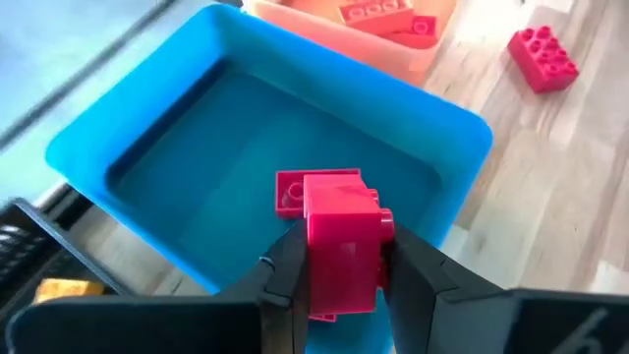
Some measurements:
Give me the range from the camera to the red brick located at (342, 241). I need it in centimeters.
about 8.6 centimeters
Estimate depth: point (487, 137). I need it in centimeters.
about 20.9 centimeters
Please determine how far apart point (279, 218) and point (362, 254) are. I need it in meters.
about 0.173 meters
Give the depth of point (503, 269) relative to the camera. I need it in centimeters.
about 23.5 centimeters
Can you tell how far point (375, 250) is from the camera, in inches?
about 3.5 inches
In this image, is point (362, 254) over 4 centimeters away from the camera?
yes
